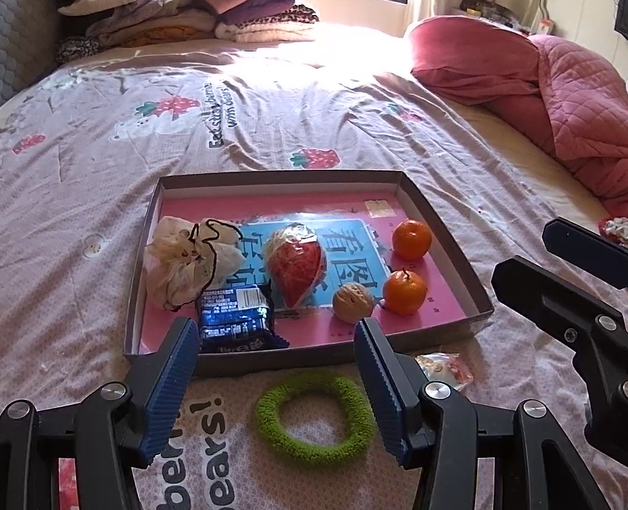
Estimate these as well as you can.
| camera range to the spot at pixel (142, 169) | 15.4 inches. |
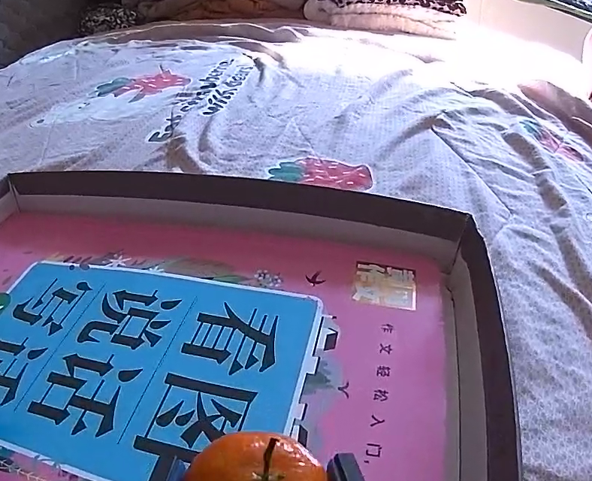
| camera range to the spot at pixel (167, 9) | 42.0 inches. |
